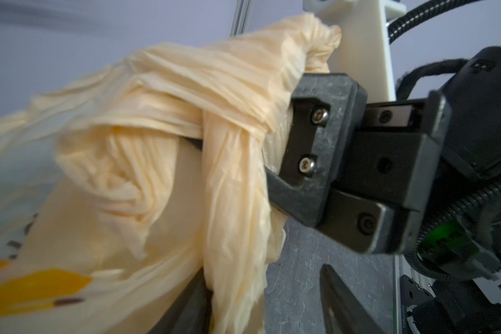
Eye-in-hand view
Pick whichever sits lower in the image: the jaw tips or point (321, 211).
the jaw tips
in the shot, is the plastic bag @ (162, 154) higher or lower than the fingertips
higher
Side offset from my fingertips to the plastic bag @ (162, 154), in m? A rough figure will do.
left: 0.03
